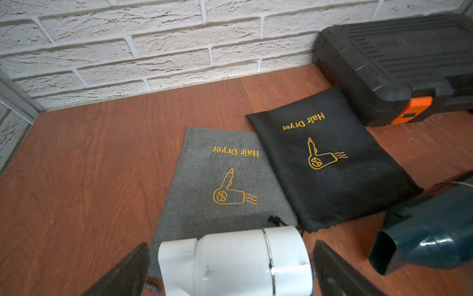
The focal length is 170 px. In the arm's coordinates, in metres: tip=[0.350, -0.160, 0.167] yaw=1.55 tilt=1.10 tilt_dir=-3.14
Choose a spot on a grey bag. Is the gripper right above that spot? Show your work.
Grey bag: pixel (217, 179)
Going straight down, the gripper lands at: (237, 261)
Offset right in the image ≈ -0.034 m
Offset up in the image ≈ 0.119 m
Image right, in the arm's axes = (cos(yaw), sin(yaw)) = (cos(1.55), sin(1.55)) = (0.021, 1.000)
Image up, in the arm's axes = (-sin(yaw), cos(yaw)) = (-1.000, 0.021)
Move = offset right × image right + offset up × image up = -0.034 × (0.021, 1.000) + 0.119 × (-1.000, 0.021) = (-0.120, -0.032) m
Goal = tip + move = (0.350, -0.160) + (-0.120, -0.032) = (0.230, -0.192) m
Length of the move = √((-0.120)² + (-0.032)²) = 0.124 m
Lined up (within 0.02 m)? 0.124 ≥ 0.02, so no
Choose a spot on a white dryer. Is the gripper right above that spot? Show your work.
White dryer: pixel (243, 261)
Going straight down, the gripper lands at: (237, 261)
Offset right in the image ≈ 0.006 m
Offset up in the image ≈ 0.000 m
Image right, in the arm's axes = (cos(yaw), sin(yaw)) = (cos(1.55), sin(1.55)) = (0.021, 1.000)
Image up, in the arm's axes = (-sin(yaw), cos(yaw)) = (-1.000, 0.021)
Move = offset right × image right + offset up × image up = 0.006 × (0.021, 1.000) + 0.000 × (-1.000, 0.021) = (0.000, 0.006) m
Goal = tip + move = (0.350, -0.160) + (0.000, 0.006) = (0.350, -0.154) m
Length of the move = √(0.000² + 0.006²) = 0.006 m
Lined up (within 0.02 m)? 0.006 < 0.02, so yes
